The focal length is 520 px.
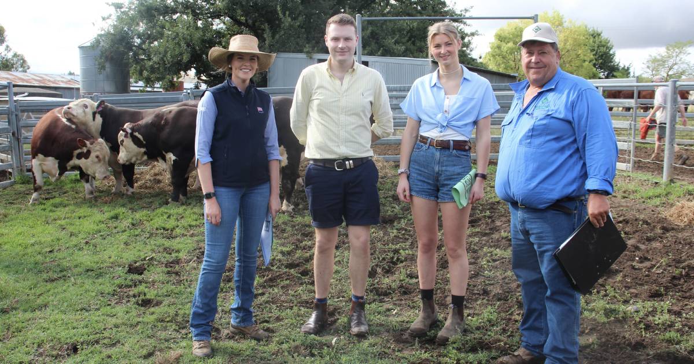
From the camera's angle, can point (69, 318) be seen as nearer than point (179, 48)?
Yes

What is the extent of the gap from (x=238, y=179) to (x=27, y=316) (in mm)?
2179

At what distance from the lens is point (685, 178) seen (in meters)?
8.23

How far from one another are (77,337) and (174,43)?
21.5 meters

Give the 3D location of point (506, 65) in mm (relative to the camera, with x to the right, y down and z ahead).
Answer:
(15669, -11517, 51469)

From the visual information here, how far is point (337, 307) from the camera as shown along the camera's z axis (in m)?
4.04

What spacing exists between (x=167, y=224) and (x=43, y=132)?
3458mm

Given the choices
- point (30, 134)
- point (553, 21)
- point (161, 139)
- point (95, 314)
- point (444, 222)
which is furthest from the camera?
point (553, 21)

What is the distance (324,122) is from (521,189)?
4.27 ft

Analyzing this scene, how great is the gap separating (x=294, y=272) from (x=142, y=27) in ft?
77.2

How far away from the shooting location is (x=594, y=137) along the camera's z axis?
2521mm

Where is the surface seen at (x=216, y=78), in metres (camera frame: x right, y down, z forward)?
(-6.32, -5.03, 25.38)

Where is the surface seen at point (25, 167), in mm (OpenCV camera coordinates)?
(-6385, -293, 10383)

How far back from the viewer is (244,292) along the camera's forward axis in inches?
138

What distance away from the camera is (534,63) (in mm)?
2750

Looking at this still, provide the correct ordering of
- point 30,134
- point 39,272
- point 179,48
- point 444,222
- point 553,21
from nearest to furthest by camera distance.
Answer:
point 444,222 → point 39,272 → point 30,134 → point 179,48 → point 553,21

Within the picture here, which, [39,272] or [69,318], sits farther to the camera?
[39,272]

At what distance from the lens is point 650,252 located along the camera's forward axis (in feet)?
15.8

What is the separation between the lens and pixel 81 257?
214 inches

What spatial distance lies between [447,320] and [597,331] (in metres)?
1.00

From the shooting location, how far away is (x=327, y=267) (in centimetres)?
357

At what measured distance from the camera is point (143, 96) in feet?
39.8

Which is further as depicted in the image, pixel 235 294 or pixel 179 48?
pixel 179 48
